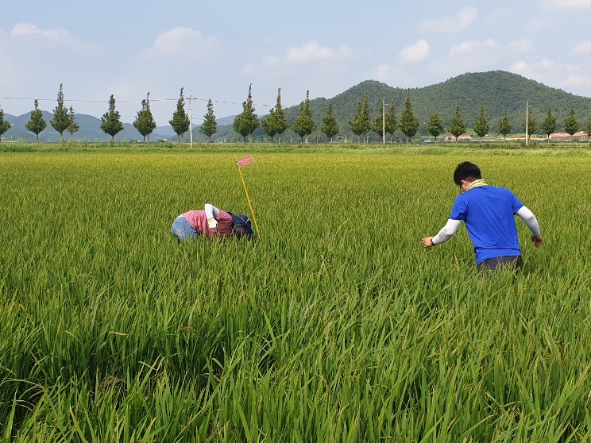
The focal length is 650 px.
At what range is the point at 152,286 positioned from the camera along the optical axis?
334 centimetres

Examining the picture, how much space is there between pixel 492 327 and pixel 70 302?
6.48 feet

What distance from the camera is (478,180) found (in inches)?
167

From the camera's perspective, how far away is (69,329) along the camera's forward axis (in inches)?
102

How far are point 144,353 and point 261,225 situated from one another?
4024 millimetres

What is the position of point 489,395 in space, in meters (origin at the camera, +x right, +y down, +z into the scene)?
(0.55, 0.49, 1.81)

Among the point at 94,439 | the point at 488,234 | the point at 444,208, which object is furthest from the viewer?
the point at 444,208

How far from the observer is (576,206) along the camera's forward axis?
894 cm

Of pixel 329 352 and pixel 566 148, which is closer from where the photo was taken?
pixel 329 352

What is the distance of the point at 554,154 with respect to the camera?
3722cm

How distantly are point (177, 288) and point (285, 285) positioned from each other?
575mm

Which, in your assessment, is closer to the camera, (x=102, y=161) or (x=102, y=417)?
(x=102, y=417)

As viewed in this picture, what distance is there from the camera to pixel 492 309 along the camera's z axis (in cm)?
300

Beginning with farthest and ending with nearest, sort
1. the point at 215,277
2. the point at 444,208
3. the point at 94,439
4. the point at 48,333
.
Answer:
the point at 444,208 > the point at 215,277 > the point at 48,333 > the point at 94,439

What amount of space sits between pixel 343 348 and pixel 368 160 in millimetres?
27558

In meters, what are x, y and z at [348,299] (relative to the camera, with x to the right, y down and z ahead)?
(0.25, 0.37, 3.03)

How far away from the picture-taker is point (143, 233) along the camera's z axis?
227 inches

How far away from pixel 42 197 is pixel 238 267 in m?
7.13

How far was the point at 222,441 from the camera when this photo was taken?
1.57 metres

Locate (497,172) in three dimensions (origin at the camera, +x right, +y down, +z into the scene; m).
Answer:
(5.81, -1.40, 18.50)

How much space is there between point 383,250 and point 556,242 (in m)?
1.71

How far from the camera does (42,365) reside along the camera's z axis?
2456 mm

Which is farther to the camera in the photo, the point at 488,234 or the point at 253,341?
the point at 488,234
